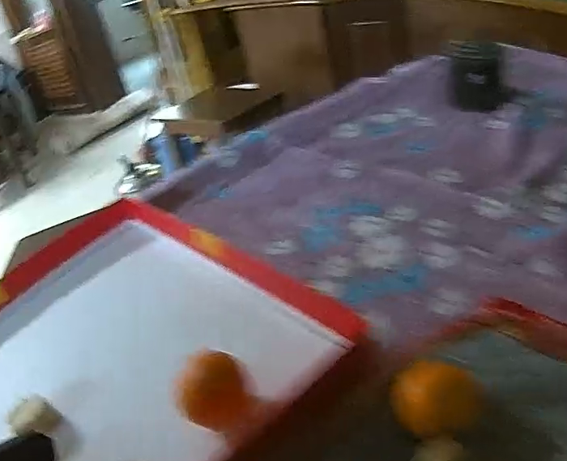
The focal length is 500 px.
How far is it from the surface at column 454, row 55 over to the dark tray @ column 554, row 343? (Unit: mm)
Looks like 330 millimeters.
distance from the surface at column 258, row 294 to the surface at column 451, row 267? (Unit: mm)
I get 112 millimeters.
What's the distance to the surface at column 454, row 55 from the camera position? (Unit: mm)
Somewhere near 448 millimeters.
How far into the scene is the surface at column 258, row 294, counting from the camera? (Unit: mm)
That's 287 millimeters.
